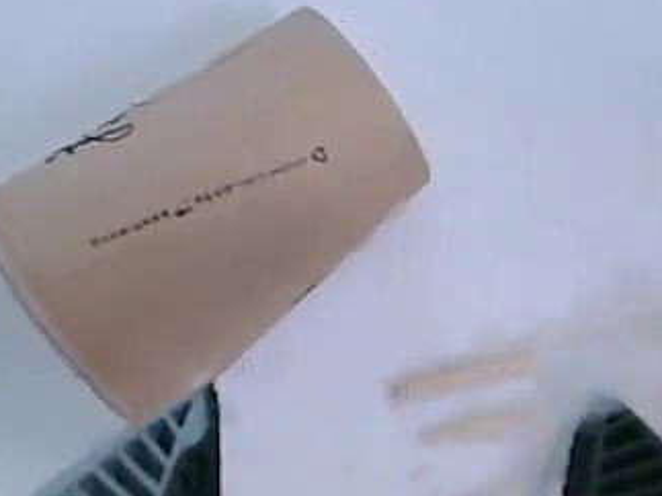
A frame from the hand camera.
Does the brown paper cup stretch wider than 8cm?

no

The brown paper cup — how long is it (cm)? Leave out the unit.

8.6

